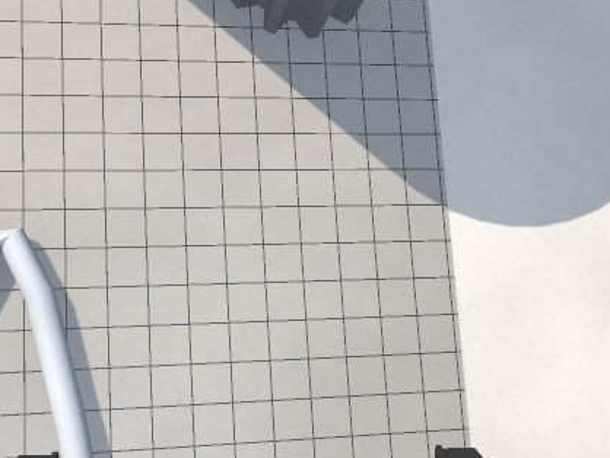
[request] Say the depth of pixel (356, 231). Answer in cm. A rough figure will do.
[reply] 20 cm.
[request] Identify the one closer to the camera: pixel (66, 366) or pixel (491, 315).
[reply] Pixel (66, 366).
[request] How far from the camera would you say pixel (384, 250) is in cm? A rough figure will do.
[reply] 20 cm.
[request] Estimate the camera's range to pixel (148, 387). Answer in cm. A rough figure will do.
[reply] 18 cm.
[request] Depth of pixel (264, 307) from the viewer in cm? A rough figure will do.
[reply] 19 cm.
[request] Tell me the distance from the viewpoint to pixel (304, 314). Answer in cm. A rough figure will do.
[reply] 19 cm.
